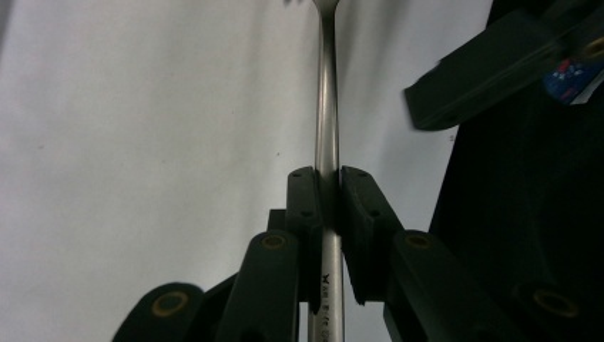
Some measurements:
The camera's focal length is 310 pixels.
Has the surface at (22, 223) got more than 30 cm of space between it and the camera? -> No
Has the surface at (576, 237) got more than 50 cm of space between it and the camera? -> No
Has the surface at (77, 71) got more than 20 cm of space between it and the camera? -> No
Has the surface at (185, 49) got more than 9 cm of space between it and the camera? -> Yes
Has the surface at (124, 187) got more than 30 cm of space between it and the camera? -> No
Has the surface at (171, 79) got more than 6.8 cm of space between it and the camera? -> Yes
